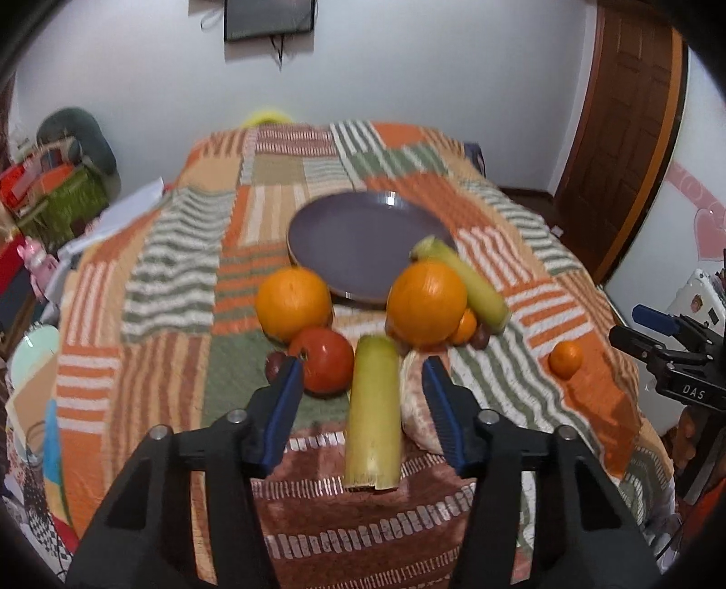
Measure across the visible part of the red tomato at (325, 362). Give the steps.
Physical size ≈ 5.3 cm
Endpoints: (308, 328), (341, 393)
Size in the image = sqrt((341 - 308)^2 + (393 - 328)^2) = 73 px
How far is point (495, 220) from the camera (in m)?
0.397
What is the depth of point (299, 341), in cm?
18.9
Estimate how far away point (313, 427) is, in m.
0.173
